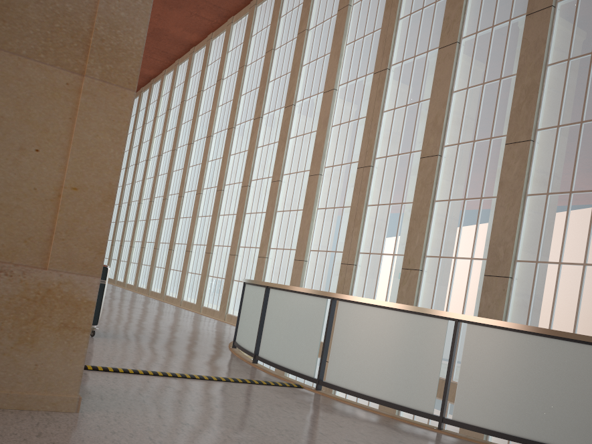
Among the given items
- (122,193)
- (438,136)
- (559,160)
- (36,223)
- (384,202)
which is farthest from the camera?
(122,193)

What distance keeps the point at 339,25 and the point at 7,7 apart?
20405 mm

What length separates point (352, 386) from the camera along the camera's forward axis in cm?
975

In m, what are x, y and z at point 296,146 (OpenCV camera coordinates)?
(-0.01, -3.32, 26.34)

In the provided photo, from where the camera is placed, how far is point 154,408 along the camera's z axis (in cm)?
690

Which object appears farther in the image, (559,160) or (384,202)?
(384,202)

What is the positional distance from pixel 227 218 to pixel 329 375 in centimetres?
2179

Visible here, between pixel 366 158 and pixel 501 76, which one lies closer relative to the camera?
pixel 501 76

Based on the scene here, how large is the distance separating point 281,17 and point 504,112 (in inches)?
674

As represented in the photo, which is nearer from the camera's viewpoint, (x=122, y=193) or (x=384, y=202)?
(x=384, y=202)

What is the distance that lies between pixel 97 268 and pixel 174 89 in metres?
40.5

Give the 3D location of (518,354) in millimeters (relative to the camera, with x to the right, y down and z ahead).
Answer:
(3164, 1877, 8376)

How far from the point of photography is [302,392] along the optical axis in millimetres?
9887

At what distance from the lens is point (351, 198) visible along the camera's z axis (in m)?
21.8

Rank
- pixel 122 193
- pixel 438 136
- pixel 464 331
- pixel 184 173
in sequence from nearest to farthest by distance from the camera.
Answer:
pixel 464 331 < pixel 438 136 < pixel 184 173 < pixel 122 193

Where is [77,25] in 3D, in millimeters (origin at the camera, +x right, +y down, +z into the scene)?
(-2278, -2044, 6287)

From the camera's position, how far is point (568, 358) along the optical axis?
8146 mm

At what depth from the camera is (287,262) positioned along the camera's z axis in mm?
24783

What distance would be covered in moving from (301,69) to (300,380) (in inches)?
547

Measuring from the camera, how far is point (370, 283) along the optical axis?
19740mm

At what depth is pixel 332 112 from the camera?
24.2 m

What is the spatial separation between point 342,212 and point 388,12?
7358 mm

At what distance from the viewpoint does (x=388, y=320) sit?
9539mm
